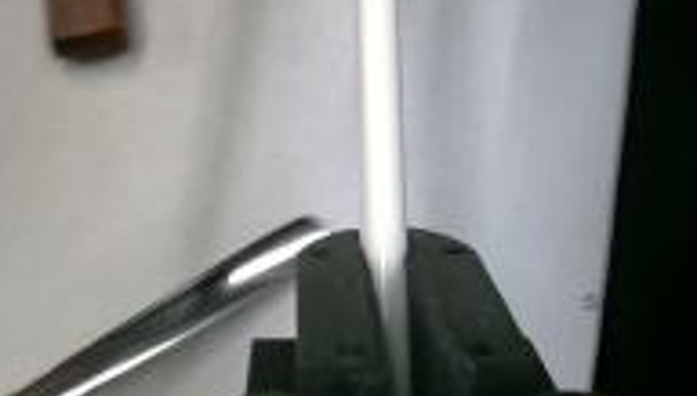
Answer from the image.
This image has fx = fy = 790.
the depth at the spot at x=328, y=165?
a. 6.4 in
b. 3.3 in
a

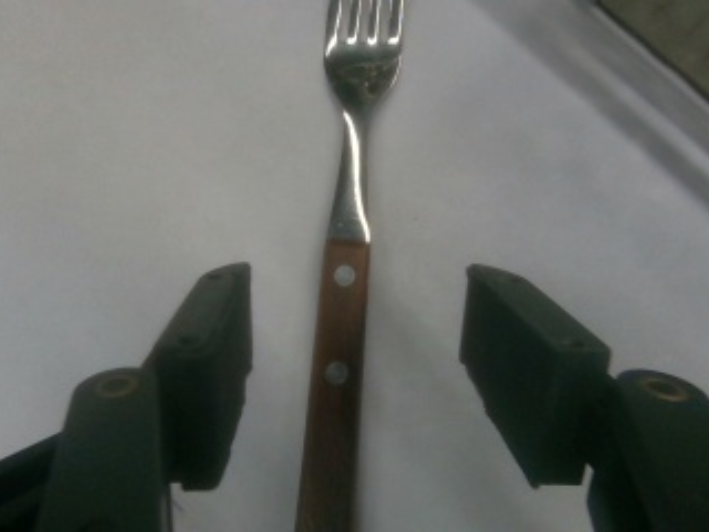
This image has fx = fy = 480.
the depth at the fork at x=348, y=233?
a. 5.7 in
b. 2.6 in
a

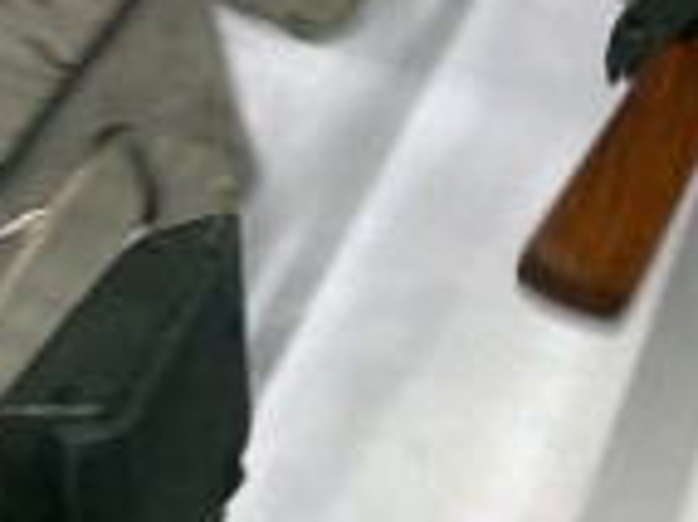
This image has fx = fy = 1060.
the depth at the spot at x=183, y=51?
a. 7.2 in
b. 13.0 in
a

